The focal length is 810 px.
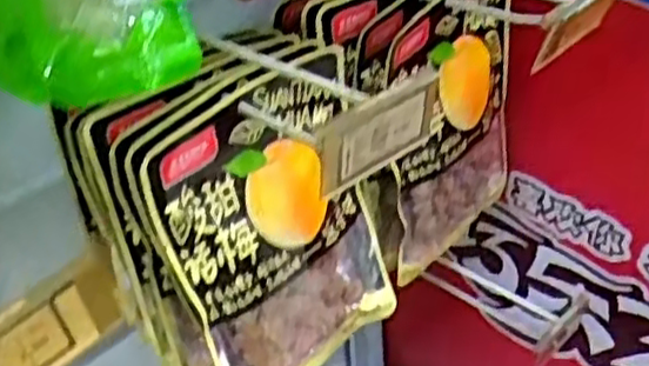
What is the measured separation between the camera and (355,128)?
397mm

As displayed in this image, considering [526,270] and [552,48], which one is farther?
[526,270]

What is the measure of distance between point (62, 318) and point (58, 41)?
164 mm

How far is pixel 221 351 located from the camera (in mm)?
565

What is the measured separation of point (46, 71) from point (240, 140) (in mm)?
137

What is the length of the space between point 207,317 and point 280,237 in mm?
72

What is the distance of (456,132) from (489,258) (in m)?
0.335

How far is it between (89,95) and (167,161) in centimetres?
6.5

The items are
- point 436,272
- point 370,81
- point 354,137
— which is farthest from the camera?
point 436,272

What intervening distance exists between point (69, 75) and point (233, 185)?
0.447 ft

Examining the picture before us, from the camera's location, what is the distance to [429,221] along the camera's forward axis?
0.695m

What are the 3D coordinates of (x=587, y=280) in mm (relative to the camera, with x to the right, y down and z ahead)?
(281, 104, 854)

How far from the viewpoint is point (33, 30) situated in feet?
1.346

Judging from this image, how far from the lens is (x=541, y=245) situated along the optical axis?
88.4cm

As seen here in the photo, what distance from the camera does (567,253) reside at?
860 millimetres

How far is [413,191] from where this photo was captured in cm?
66.8

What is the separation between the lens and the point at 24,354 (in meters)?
0.301

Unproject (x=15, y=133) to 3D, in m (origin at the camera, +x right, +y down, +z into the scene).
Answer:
(-0.239, -0.038, 0.643)

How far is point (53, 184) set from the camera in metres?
0.685

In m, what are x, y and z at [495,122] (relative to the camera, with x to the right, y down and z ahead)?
(0.159, -0.056, 0.750)

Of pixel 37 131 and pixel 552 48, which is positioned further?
pixel 37 131

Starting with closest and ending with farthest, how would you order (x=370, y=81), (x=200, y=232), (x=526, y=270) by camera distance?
(x=200, y=232), (x=370, y=81), (x=526, y=270)

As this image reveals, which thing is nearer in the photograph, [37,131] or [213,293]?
[213,293]
